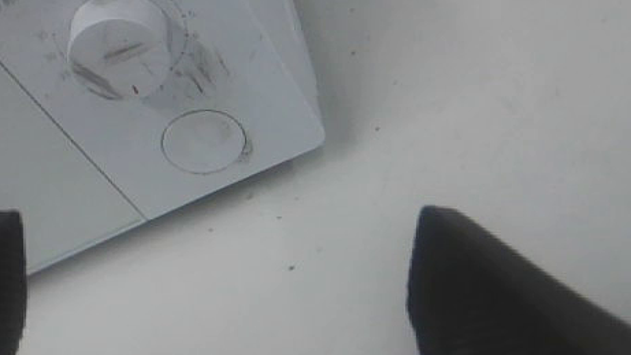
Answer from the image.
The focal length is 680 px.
1. How far do I shift left or right to line up with the round button at (203, 141)? I need it in millimetres. No need to be exact. Digits only. Count right as positive.
-2
